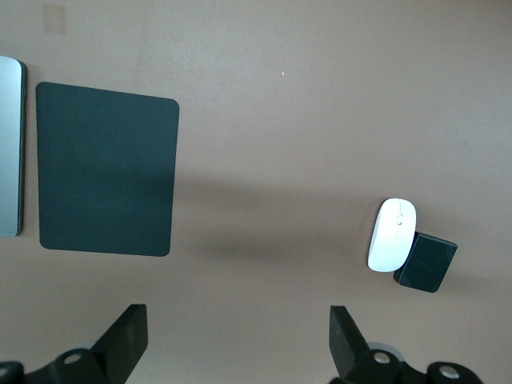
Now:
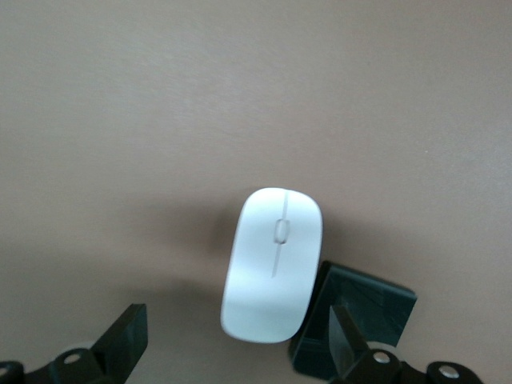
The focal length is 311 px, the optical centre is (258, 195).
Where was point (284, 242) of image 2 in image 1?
[400, 224]
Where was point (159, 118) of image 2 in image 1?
[340, 167]
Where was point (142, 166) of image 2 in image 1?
[331, 191]
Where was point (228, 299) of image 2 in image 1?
[372, 252]
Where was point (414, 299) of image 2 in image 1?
[456, 247]
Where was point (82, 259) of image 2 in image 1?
[300, 237]
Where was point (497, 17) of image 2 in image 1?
[500, 108]
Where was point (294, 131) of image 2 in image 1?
[402, 170]
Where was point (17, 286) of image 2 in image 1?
[270, 252]
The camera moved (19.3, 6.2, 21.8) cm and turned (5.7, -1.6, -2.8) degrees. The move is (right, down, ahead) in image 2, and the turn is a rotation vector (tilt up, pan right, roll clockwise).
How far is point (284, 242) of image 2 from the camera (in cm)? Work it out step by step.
Match in image 1: (400, 224)
Lens distortion: small
With the camera's turn undone = (400, 224) rotated by (-5.7, 1.6, 2.8) degrees = (411, 264)
Parallax in x = 411 - 284 = 127 px
Pixels from centre = 411 - 258 = 153 px
Depth = (focal length · move right - pixels from centre · move ahead) / parallax = (311 · 19.3 - 153 · 21.8) / 127 = (6002.3 - 3335.4) / 127 = 2666.9 / 127 = 21.0 cm
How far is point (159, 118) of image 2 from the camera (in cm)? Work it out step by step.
Match in image 1: (340, 167)
Lens distortion: small
With the camera's turn undone = (340, 167) rotated by (-5.7, 1.6, 2.8) degrees = (350, 202)
Parallax in x = 350 - 159 = 191 px
Pixels from centre = 350 - 258 = 92 px
Depth = (focal length · move right - pixels from centre · move ahead) / parallax = (311 · 19.3 - 92 · 21.8) / 191 = (6002.3 - 2005.6) / 191 = 3996.7 / 191 = 20.9 cm
